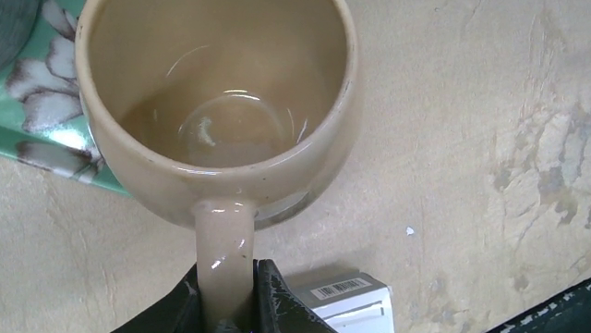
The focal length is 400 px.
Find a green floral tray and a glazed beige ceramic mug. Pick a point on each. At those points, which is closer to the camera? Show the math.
Green floral tray: pixel (18, 118), depth ≈ 18.6 cm
Glazed beige ceramic mug: pixel (219, 55), depth ≈ 15.4 cm
Compare the depths: 15.4 < 18.6
Answer: glazed beige ceramic mug
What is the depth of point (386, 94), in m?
0.24
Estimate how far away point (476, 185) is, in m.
0.27
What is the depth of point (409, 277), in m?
0.26
